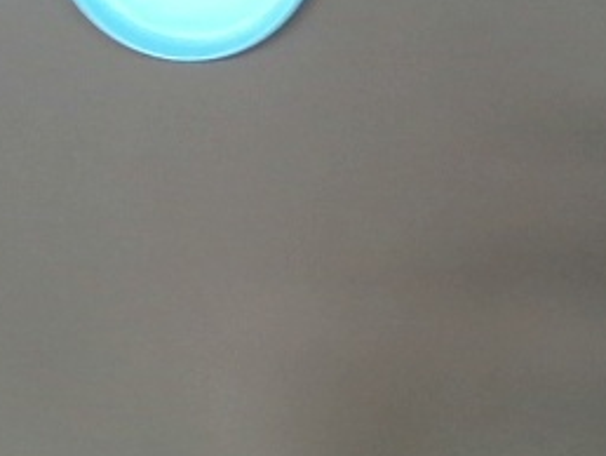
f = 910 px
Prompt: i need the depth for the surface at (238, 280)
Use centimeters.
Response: Roughly 69.6 cm.

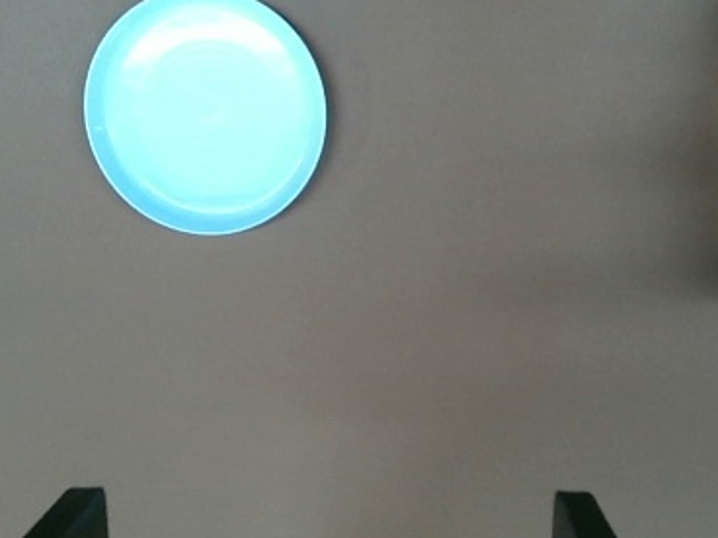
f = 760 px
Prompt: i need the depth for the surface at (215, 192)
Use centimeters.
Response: Roughly 59.7 cm.

